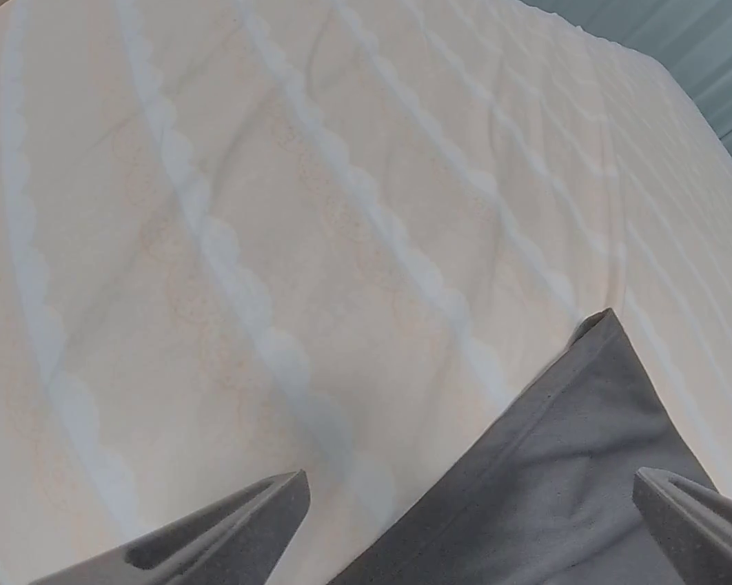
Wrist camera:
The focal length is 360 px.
Please tell me the depth of the point at <695, 400> as seen from the camera. Use meters.
approximately 0.199 m
Please tell me the depth of the point at <206, 269> as seen from the camera. Use meters.
approximately 0.148 m
Please tell me the depth of the point at <385, 477> as seen from the camera. Use meters.
approximately 0.132 m
Please tell me the depth of the point at <287, 1> as seen from the camera. Use meters.
approximately 0.231 m
